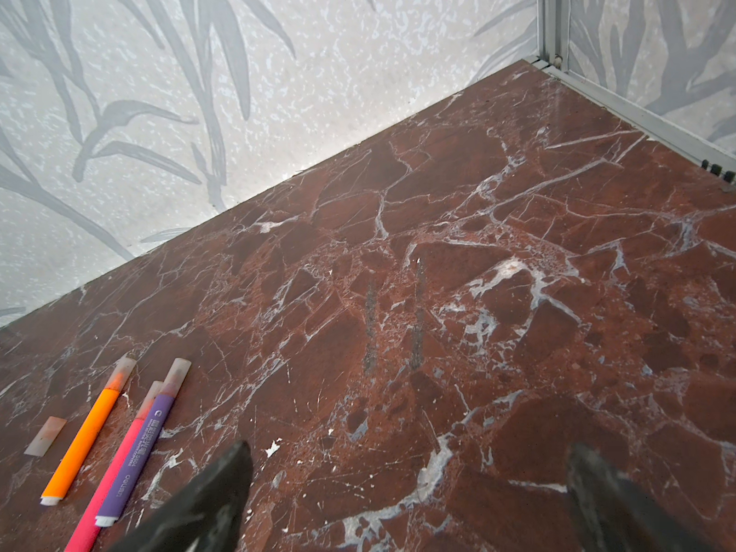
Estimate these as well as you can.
Input: If someone said the pink pen seen at x=86, y=531 is farther from the camera than the cap seen at x=126, y=363, would they be right or wrong?
Options: right | wrong
Output: wrong
Input: If two balls were rolled at equal speed straight from the camera, one to the cap seen at x=126, y=363 and one to the pink pen seen at x=86, y=531, which object would be hit first, the cap seen at x=126, y=363 or the pink pen seen at x=86, y=531?
Options: the pink pen | the cap
Output: the pink pen
Input: Nudging the purple pen seen at x=135, y=461 sideways with fingers on its left side in the camera's view: toward the gripper or away from the gripper?
Options: away from the gripper | toward the gripper
Output: toward the gripper
